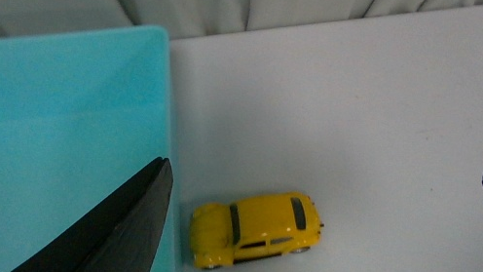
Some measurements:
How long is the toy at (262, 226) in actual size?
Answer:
10.2 cm
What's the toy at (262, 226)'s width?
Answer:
4.6 cm
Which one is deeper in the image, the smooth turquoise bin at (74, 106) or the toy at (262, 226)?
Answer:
the smooth turquoise bin
